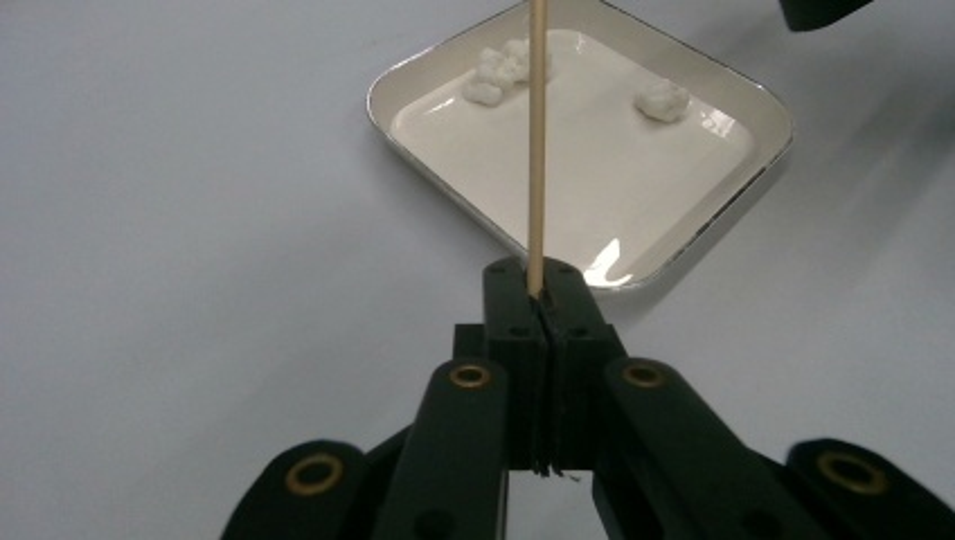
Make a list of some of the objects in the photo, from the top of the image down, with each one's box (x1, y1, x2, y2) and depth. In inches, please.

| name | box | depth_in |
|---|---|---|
| white metal tray | [367, 0, 793, 290] | 8.3 |
| white cotton ball | [502, 40, 529, 63] | 9.4 |
| white cotton ball | [496, 56, 529, 88] | 9.1 |
| white cotton ball | [635, 79, 689, 124] | 8.8 |
| white cotton ball | [462, 79, 502, 106] | 9.1 |

